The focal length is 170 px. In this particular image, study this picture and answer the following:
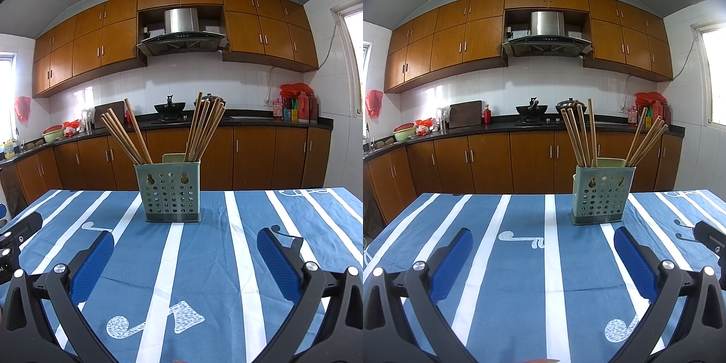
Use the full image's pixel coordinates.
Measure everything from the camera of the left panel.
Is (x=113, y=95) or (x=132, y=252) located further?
(x=113, y=95)

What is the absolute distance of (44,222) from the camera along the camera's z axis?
1.252ft

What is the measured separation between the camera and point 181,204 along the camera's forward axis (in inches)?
14.59

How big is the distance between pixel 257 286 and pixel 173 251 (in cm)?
16.4

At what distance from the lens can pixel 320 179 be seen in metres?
1.482

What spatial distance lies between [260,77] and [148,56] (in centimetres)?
133.8

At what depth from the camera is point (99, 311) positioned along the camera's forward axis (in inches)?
7.01

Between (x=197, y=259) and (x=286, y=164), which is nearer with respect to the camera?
(x=197, y=259)

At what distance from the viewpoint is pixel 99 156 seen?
153.4 centimetres

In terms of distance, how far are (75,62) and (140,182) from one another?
1.999 meters

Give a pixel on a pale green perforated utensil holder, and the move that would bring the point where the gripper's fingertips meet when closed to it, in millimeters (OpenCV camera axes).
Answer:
[170,193], offset (-27, -12, 230)

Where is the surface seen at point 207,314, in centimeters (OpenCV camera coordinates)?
(3.4, 17.9, 17.9)

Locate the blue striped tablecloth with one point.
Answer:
[214, 265]

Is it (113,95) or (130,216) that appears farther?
(113,95)

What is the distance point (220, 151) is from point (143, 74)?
1.295m

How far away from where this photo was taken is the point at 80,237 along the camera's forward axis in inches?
13.23

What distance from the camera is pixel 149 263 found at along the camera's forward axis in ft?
0.911

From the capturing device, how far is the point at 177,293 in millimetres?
217

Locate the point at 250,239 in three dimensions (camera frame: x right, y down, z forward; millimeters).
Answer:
(137, 115, 312)
